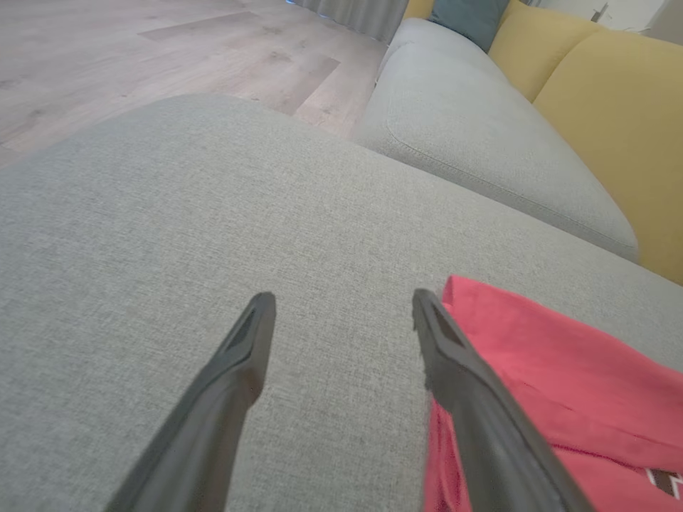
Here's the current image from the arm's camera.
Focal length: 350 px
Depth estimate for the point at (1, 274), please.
164 mm
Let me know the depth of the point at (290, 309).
195 mm
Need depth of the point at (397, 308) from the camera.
219 mm
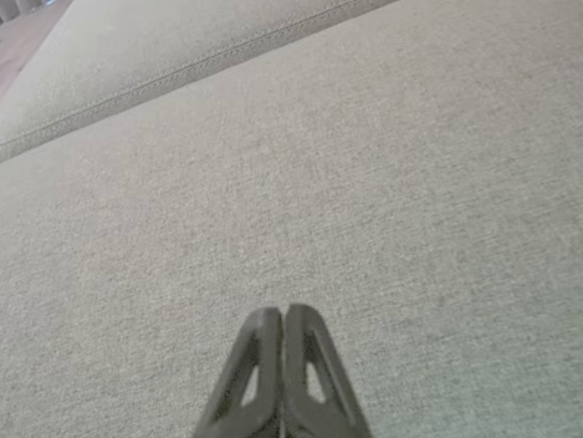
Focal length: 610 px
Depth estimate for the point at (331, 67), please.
354 mm
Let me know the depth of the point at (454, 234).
210 mm
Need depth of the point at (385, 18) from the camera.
401 mm
